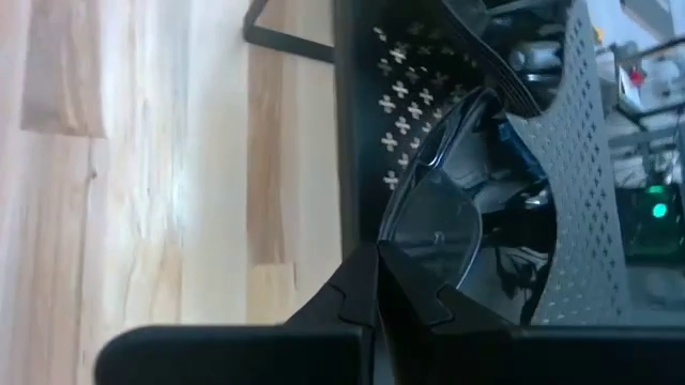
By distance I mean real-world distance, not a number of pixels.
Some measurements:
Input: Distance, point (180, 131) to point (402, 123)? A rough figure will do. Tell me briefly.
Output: That's roughly 17 cm.
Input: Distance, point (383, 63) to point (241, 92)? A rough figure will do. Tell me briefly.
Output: That's roughly 16 cm.
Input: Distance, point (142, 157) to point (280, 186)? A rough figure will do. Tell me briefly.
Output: That's roughly 10 cm.
